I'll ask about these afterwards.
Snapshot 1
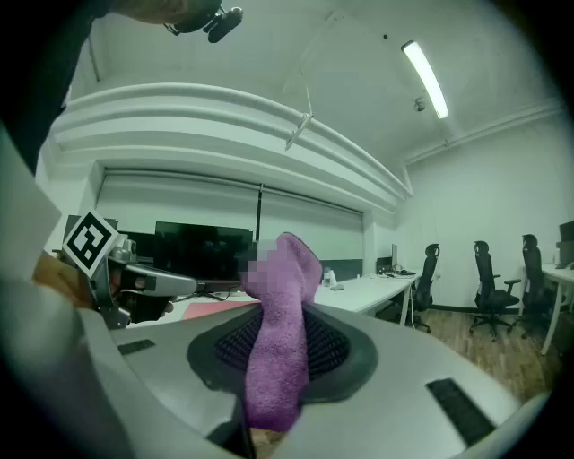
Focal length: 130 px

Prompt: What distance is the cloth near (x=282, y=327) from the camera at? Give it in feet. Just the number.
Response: 0.3

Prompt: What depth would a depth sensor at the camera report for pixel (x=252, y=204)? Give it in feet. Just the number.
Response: 4.4

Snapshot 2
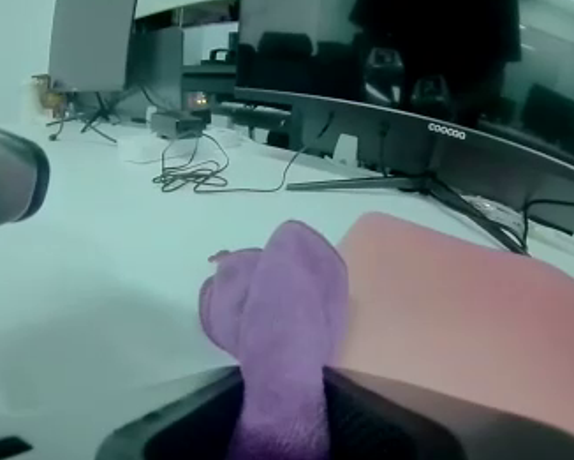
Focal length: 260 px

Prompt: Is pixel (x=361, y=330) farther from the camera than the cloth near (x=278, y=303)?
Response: yes

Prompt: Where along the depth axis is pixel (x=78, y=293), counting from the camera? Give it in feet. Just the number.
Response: 0.5

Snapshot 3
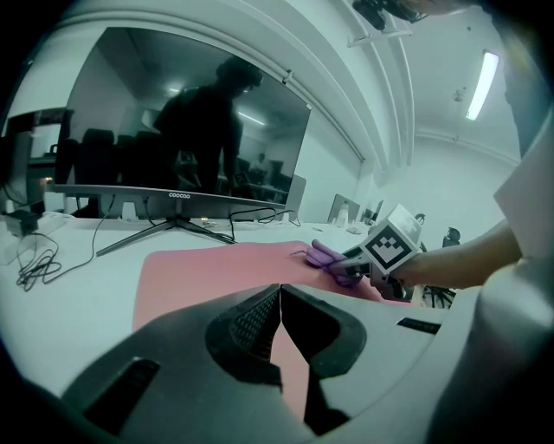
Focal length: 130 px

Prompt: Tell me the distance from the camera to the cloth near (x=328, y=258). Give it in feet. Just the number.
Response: 0.9

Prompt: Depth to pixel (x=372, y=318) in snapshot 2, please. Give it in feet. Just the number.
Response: 0.5

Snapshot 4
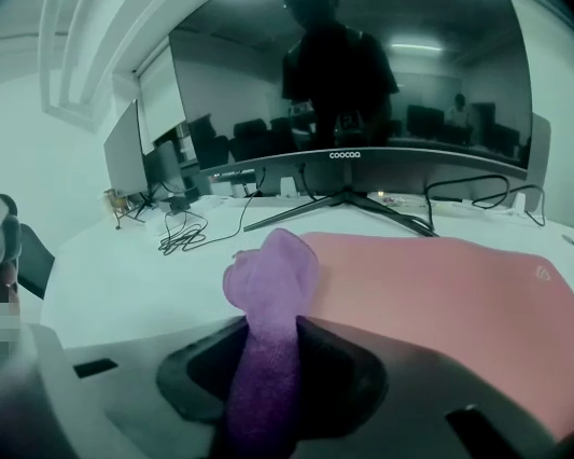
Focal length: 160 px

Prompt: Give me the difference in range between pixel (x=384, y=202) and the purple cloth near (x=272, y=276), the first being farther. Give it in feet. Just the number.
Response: 0.7

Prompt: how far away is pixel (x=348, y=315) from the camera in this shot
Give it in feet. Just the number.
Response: 0.4

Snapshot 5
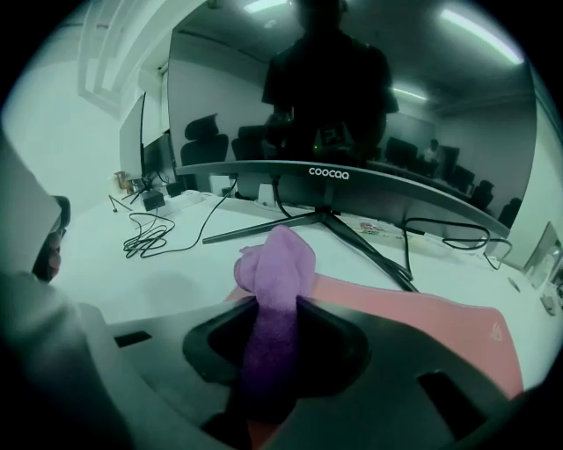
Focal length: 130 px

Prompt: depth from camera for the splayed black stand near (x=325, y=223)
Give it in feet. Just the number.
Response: 0.8

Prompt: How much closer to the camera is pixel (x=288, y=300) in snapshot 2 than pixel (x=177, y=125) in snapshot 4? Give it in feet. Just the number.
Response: 2.2

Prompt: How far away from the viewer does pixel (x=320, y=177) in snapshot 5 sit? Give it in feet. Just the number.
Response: 0.4

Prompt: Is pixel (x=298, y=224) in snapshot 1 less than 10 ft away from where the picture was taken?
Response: yes

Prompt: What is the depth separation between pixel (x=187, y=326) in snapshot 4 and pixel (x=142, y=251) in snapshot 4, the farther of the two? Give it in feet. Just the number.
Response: 0.5

